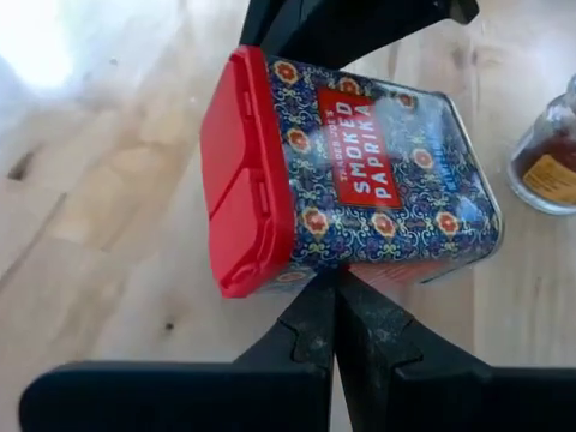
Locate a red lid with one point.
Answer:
(247, 180)

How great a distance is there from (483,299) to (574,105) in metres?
0.085

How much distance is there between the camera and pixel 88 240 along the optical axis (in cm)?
15.6

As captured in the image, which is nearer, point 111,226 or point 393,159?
point 393,159

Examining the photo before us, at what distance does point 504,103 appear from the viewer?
0.219 metres

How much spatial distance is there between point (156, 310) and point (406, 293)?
0.315ft

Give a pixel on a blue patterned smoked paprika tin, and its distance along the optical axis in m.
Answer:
(387, 180), 0.110 m

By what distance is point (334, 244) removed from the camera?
9.6 cm

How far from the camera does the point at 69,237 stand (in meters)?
0.156

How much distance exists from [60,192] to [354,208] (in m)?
0.132

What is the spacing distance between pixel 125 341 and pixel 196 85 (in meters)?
0.134

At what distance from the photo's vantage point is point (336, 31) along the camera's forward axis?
0.118 meters

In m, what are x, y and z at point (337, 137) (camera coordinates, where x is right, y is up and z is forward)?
(0.014, 0.023, 0.112)

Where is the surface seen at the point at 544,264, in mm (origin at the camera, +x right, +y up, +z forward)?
(111, -21, 165)

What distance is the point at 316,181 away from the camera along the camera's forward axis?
10.3cm

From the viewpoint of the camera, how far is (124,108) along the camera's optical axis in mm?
195

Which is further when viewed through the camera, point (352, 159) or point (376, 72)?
point (376, 72)

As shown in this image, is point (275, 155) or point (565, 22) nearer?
point (275, 155)

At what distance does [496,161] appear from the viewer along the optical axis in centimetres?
19.5
